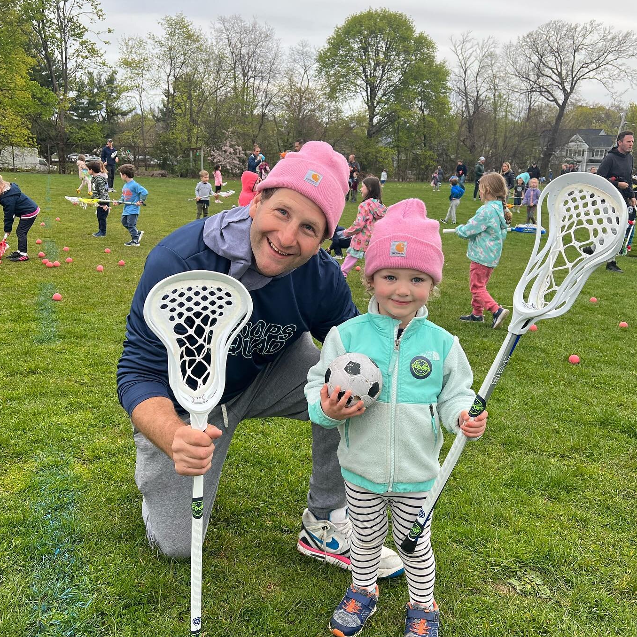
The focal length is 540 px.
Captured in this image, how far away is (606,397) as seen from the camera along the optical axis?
4.82 metres

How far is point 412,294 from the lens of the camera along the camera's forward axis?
2.20 m

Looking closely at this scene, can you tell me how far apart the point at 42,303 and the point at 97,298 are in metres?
0.67

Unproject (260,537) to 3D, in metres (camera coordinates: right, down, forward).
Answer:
(-0.32, 1.18, 2.90)

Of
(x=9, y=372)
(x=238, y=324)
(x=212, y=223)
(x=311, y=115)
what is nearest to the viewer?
(x=238, y=324)

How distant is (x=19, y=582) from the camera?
2.46 metres

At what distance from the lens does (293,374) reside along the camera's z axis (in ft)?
9.89

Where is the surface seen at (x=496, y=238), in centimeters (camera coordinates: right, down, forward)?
(225, -101, 682)

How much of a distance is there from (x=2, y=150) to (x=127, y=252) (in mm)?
27256

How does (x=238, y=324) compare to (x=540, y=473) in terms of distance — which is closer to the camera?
(x=238, y=324)

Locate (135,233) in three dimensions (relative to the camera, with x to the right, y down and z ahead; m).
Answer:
(-3.98, -1.85, 11.68)

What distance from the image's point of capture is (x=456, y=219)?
64.7ft

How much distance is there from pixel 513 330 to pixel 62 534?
2.44m

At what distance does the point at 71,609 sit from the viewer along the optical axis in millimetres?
2344

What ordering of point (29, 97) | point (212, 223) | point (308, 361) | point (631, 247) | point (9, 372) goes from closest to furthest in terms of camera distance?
point (212, 223) → point (308, 361) → point (9, 372) → point (631, 247) → point (29, 97)

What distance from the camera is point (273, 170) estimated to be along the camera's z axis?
240cm

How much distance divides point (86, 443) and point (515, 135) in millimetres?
52636

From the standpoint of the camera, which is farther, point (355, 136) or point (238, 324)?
point (355, 136)

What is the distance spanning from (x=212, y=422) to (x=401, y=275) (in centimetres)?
131

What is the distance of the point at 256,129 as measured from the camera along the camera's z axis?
44029 mm

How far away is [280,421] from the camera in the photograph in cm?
422

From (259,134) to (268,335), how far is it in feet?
143

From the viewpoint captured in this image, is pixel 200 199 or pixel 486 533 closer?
pixel 486 533
